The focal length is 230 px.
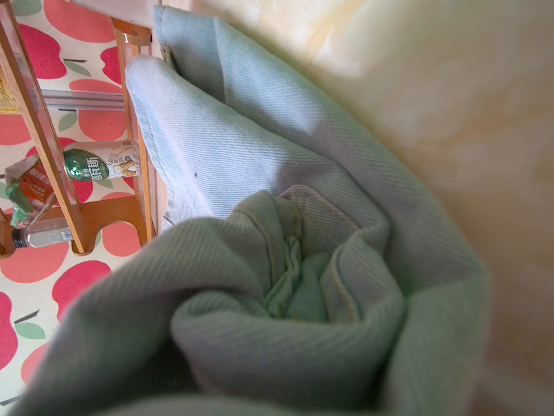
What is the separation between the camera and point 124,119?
775mm

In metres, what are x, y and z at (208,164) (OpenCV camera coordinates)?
(-0.035, -0.021, 0.120)

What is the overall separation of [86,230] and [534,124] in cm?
76.1

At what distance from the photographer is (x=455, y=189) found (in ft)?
0.201

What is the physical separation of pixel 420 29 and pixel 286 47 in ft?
0.185

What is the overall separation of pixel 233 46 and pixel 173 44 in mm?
62

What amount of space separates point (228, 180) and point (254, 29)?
0.237 feet

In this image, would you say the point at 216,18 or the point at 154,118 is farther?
the point at 154,118

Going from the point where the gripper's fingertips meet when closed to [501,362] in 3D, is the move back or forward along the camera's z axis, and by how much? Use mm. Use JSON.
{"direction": "back", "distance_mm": 35}

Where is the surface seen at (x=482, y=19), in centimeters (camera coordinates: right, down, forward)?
(4.7, -4.0, 5.1)

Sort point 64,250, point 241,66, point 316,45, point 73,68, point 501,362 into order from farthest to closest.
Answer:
point 64,250
point 73,68
point 241,66
point 316,45
point 501,362

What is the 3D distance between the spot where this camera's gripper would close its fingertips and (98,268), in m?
0.817

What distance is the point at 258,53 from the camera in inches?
4.11

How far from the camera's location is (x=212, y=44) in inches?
5.15

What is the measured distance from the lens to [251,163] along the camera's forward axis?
0.333ft

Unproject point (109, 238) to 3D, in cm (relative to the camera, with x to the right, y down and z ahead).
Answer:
(-51.2, 8.6, 72.5)

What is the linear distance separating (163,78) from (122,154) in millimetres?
369

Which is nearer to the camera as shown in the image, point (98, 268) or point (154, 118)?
point (154, 118)

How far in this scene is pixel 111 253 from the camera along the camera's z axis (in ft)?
2.377

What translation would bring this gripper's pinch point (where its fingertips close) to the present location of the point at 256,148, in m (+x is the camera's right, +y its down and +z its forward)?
(-0.011, -0.072, 0.002)

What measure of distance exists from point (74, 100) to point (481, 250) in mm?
949

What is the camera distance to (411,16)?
2.45 inches

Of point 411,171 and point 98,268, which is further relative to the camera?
point 98,268

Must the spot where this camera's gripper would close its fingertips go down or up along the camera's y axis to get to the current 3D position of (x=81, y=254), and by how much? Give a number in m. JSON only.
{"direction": "down", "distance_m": 0.054}

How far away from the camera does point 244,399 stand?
0.053 metres

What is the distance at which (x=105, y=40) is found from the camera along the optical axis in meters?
0.546

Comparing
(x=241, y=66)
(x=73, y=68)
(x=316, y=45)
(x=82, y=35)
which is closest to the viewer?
(x=316, y=45)
